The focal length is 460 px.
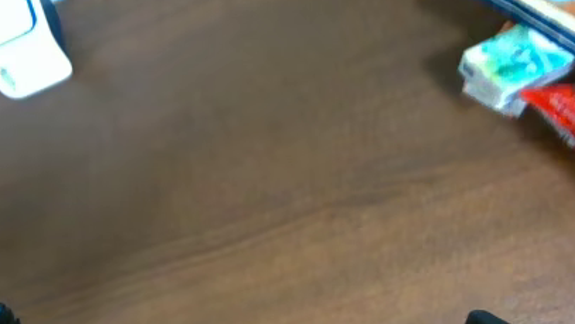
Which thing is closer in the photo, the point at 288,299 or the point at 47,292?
the point at 288,299

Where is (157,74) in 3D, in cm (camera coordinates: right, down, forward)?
(-14.8, -10.0, 50.9)

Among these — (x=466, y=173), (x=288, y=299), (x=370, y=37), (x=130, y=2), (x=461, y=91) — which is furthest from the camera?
(x=130, y=2)

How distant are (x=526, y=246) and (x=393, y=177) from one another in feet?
0.373

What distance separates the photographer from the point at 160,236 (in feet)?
1.380

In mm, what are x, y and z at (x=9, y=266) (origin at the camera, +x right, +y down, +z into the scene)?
(-278, 105, 428)

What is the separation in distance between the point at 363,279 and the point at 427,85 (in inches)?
7.73

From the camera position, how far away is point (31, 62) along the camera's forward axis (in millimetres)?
490

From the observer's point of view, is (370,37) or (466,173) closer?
(466,173)

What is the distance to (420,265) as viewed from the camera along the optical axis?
38.2 cm

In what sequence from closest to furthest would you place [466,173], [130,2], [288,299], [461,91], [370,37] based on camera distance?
1. [288,299]
2. [466,173]
3. [461,91]
4. [370,37]
5. [130,2]

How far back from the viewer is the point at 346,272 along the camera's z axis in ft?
1.267

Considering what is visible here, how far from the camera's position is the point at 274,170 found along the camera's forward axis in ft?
1.430

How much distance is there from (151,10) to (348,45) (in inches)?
9.85

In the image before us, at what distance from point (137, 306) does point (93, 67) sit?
0.966 ft

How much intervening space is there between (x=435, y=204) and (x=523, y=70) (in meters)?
0.127

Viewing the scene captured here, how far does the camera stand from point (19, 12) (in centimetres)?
48.3

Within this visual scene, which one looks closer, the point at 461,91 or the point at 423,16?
the point at 461,91

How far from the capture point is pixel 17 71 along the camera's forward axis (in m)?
0.491

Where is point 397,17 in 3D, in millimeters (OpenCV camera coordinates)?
(114, -151, 496)

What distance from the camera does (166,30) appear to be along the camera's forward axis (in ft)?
1.764

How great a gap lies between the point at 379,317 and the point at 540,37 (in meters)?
0.264

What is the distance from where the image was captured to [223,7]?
54.0cm
